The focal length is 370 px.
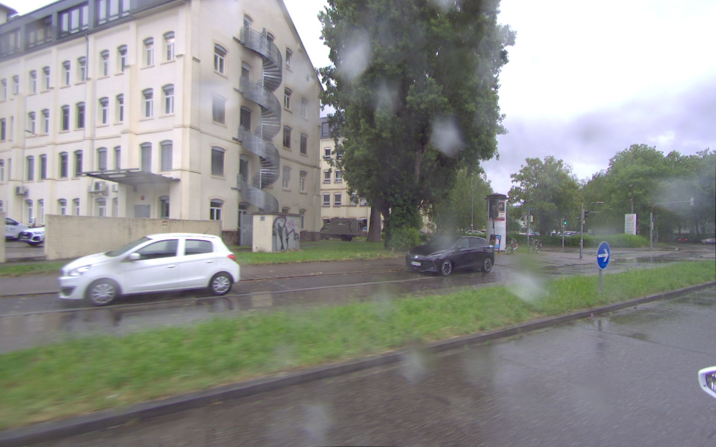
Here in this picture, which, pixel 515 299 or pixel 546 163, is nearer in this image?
pixel 515 299

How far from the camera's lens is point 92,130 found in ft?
94.4

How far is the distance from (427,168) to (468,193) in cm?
2977

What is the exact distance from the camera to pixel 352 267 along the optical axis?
1405 centimetres

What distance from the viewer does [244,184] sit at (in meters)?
28.3

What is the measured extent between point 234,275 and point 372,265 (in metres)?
6.62

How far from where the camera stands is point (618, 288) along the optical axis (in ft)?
28.3

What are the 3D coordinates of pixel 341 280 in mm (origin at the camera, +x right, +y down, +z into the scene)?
(-603, 1646, 11544)

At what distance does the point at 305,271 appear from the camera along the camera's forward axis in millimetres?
12728

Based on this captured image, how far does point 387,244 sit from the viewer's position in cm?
2421

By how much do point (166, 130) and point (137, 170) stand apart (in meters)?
4.04

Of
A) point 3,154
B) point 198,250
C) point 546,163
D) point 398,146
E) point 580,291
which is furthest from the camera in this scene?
point 546,163

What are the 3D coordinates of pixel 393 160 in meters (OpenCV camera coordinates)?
(1.80, -3.45, 19.99)

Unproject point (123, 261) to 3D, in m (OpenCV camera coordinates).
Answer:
(-5.14, 0.73, 7.97)

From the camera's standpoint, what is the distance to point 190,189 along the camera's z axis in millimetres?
24625

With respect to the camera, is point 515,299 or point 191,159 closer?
point 515,299

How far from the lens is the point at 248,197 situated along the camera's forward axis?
27910mm

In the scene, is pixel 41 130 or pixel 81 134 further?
pixel 41 130

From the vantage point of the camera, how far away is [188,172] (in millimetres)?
24462

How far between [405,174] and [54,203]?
29.8 metres

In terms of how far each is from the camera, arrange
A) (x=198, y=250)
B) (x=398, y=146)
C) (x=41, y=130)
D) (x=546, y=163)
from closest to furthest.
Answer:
1. (x=198, y=250)
2. (x=398, y=146)
3. (x=41, y=130)
4. (x=546, y=163)

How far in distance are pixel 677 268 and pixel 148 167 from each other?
2994 centimetres

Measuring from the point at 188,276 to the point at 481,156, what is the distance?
1515 centimetres
